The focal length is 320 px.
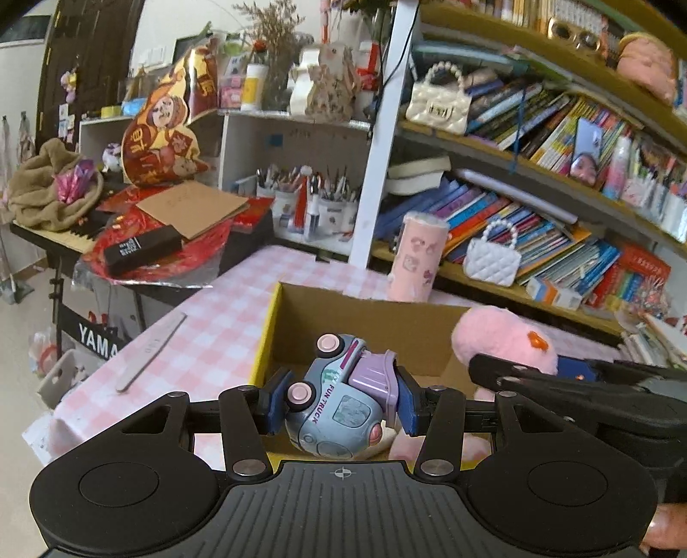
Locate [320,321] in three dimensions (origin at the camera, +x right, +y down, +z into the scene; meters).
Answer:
(-0.029, 0.030, 0.386)

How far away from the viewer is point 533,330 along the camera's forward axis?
0.571 ft

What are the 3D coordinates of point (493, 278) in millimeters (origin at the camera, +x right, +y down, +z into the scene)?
(340, -41, 683)

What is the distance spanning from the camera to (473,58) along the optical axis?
492 millimetres

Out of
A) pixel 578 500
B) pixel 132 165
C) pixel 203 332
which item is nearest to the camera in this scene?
pixel 578 500

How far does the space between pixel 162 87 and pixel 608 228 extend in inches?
51.39

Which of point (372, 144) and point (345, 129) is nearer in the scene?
point (372, 144)

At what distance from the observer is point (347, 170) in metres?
0.929

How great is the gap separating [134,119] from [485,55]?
36.04 inches

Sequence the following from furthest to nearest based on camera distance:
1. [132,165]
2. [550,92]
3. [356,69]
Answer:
[132,165] → [356,69] → [550,92]

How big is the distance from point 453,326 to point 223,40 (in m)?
1.181

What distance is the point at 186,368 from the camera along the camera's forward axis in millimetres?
371

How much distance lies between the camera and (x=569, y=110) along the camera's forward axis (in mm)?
512

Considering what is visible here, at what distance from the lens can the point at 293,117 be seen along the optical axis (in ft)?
1.961

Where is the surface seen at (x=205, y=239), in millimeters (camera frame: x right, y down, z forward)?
(-290, -119, 614)

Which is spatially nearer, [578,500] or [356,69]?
[578,500]

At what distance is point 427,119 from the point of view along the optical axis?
56.6 centimetres

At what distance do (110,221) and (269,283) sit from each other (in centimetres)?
47.5

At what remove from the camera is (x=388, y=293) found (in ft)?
2.103

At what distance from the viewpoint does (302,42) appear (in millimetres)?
672

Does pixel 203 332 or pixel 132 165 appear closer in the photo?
pixel 203 332

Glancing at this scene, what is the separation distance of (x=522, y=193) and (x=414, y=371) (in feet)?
1.644

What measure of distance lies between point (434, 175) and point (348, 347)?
61.6 centimetres
